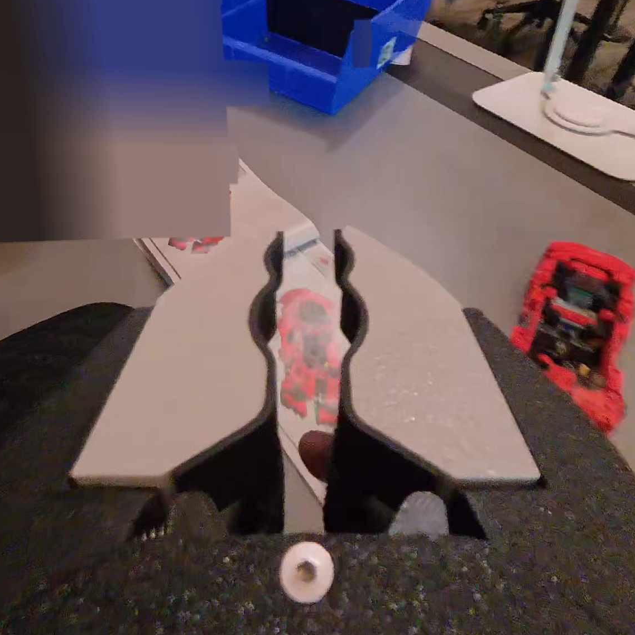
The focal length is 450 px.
Operator: Checking: how far is the studded red lego car @ (573, 330) from my camera right now, in mm?
Robot: Around 327mm.
Operator: How far is point (514, 32) from where the picture was taken, in mm?
Robot: Around 2351mm.
Operator: Compute the depth of point (532, 477) in camera coordinates. Give it in mm.
Robot: Around 67mm.
Operator: Where along the depth axis is point (418, 18), counting from the camera, in mm?
Robot: Around 578mm.
